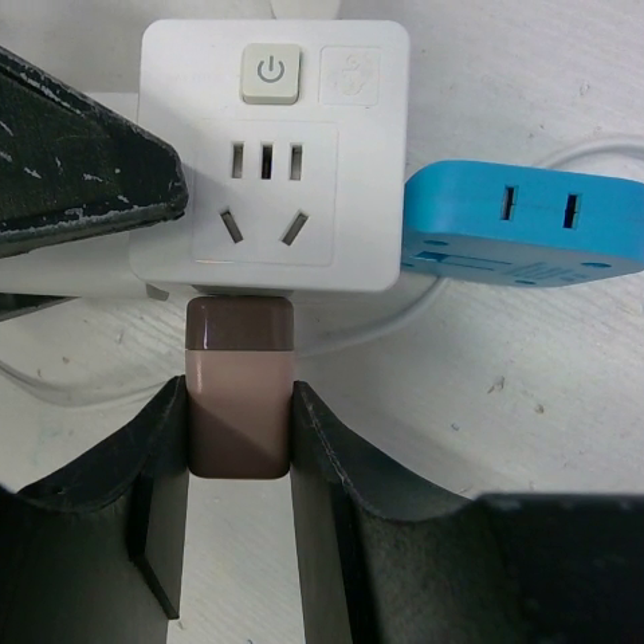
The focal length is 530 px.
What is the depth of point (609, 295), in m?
0.163
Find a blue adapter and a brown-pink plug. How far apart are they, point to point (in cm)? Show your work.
Blue adapter: at (483, 222), depth ≈ 11.3 cm
Brown-pink plug: at (239, 336), depth ≈ 12.6 cm
Offset across the image ≈ 5.8 cm
Depth offset = 12.6 − 11.3 = 1.3 cm
Total distance = √(offset across the image² + depth offset²) = √(5.8² + 1.3²) = 5.9 cm
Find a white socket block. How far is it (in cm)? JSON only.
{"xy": [295, 184], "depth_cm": 11.2}
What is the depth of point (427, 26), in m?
0.173
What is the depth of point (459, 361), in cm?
17.9
